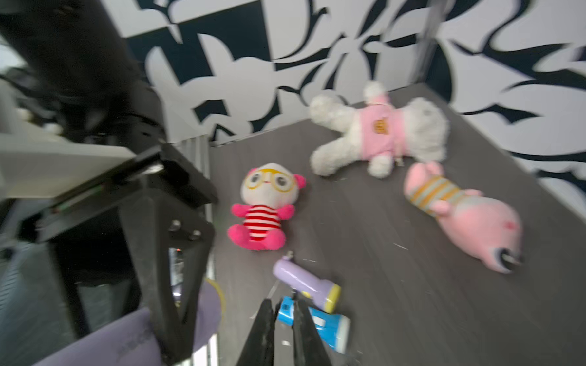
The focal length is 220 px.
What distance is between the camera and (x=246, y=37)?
21.75 inches

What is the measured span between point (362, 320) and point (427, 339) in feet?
0.322

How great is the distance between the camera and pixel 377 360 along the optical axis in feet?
1.117

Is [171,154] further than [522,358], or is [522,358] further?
[522,358]

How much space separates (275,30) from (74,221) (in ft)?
1.929

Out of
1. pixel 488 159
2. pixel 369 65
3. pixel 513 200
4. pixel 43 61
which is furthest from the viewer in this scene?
pixel 369 65

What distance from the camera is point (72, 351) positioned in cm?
7.8

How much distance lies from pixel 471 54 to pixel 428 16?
6.48 inches

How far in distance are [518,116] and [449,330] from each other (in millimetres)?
468

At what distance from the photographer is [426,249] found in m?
0.425

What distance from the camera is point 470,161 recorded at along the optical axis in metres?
0.525

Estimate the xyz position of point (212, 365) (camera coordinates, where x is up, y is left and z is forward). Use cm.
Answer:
(-28.5, 13.6, 36.3)

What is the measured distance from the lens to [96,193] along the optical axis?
0.405ft

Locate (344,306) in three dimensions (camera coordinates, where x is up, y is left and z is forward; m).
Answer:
(-0.203, -0.089, 0.388)

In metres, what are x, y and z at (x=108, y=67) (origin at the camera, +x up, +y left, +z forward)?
(0.069, 0.119, 0.139)

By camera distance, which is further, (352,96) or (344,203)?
(352,96)

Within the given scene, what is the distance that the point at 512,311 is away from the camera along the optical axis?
0.357 m

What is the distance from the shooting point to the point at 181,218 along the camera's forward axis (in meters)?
0.131

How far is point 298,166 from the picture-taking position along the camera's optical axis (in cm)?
58.4

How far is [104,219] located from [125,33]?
21.85 inches

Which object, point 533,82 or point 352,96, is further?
point 352,96

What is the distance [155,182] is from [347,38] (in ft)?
2.185

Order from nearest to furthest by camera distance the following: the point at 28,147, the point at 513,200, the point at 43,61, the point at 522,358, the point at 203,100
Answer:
the point at 28,147
the point at 43,61
the point at 522,358
the point at 513,200
the point at 203,100
